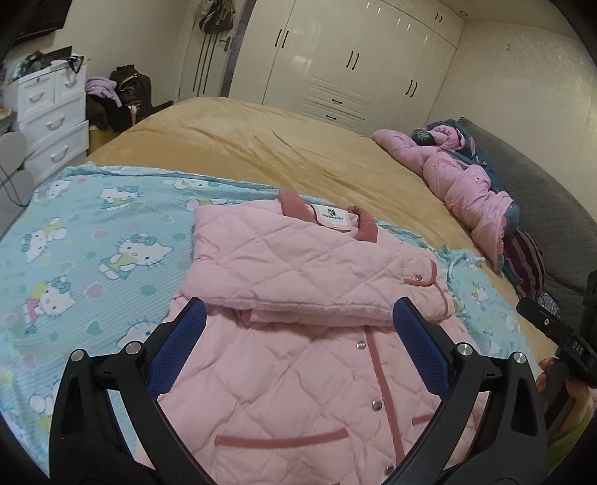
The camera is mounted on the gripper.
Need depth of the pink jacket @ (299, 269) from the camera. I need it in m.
0.32 meters.
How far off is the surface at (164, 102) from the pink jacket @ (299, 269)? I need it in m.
3.39 meters.
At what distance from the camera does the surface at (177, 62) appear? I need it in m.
2.12 meters.
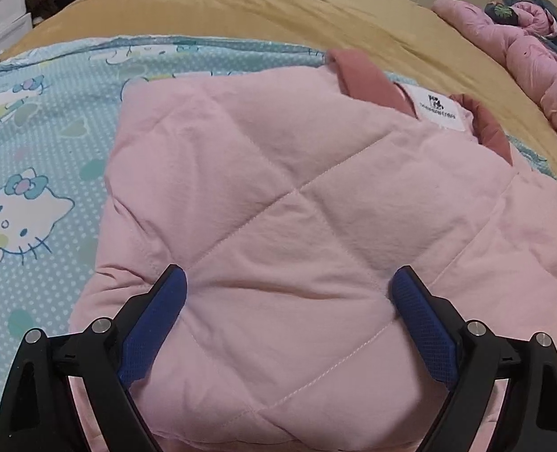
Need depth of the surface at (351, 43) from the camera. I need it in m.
0.35 meters.
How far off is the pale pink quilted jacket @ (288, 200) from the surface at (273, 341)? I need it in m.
0.06 meters.
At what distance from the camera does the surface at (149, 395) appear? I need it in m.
0.08 meters.
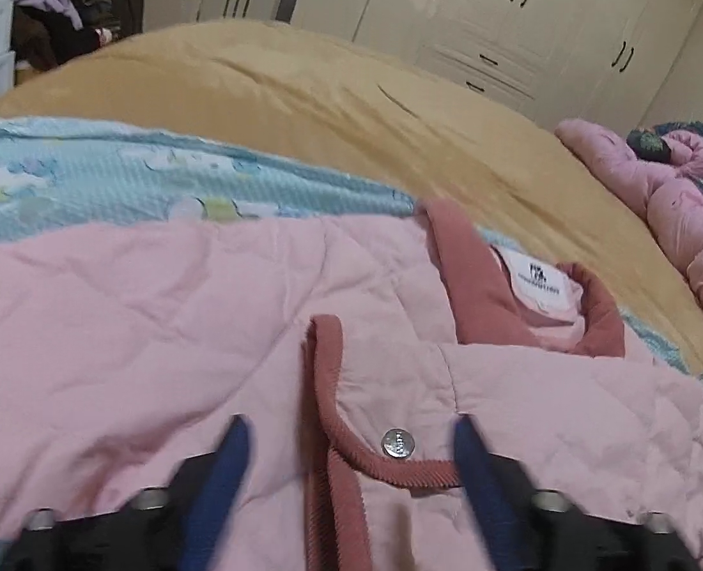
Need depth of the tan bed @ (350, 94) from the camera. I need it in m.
0.69 meters.
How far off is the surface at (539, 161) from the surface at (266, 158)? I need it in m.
0.78 meters.
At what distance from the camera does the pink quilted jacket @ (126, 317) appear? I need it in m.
0.17 meters.
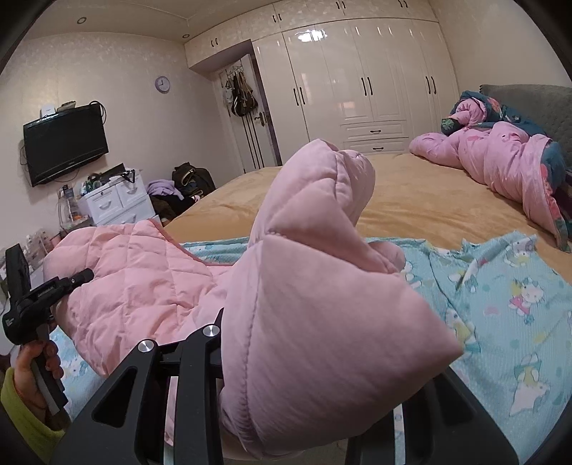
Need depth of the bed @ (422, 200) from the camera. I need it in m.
0.65 meters.
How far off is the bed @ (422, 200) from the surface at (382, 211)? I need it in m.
0.19 meters.
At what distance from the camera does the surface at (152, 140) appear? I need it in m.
1.91 meters.
